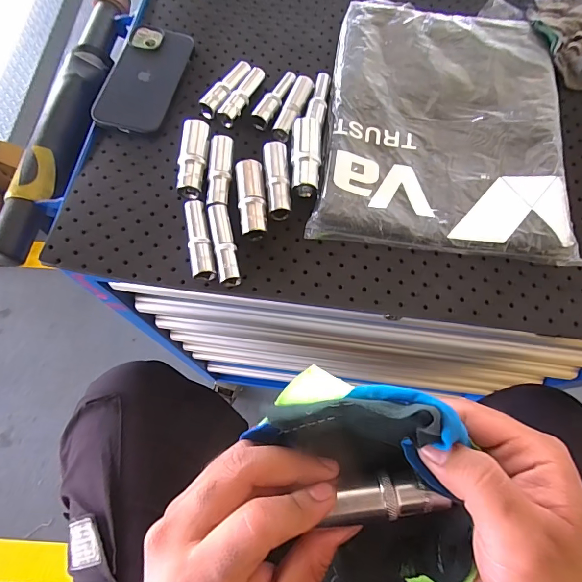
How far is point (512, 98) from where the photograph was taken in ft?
1.373

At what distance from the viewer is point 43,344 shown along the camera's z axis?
1.329 m

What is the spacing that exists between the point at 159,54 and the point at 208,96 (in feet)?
0.332

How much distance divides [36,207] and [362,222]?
1.167 feet

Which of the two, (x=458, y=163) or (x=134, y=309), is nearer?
(x=458, y=163)

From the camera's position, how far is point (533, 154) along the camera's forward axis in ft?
1.287

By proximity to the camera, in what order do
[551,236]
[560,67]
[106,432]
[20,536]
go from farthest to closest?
[20,536] > [560,67] > [106,432] > [551,236]

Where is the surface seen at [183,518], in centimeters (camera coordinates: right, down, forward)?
(-5.0, 10.5, 18.0)

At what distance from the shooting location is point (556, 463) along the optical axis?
0.592 ft

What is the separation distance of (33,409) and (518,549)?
4.731 feet

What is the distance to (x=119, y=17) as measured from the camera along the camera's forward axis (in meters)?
0.538

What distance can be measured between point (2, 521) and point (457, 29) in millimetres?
1603

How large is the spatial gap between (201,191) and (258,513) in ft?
0.982

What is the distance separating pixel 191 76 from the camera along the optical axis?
453mm

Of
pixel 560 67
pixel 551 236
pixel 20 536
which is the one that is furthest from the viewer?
pixel 20 536

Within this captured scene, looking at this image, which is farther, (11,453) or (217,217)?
(11,453)

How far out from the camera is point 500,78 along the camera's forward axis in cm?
42.8

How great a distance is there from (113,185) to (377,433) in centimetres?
34.8

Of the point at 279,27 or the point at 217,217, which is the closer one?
the point at 217,217

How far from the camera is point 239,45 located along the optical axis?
0.475 meters

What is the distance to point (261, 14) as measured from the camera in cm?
49.4

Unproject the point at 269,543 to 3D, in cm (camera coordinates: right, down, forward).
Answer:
(-0.9, 10.6, 16.4)

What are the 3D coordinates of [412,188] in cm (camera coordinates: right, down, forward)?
(12.2, -10.3, 39.1)
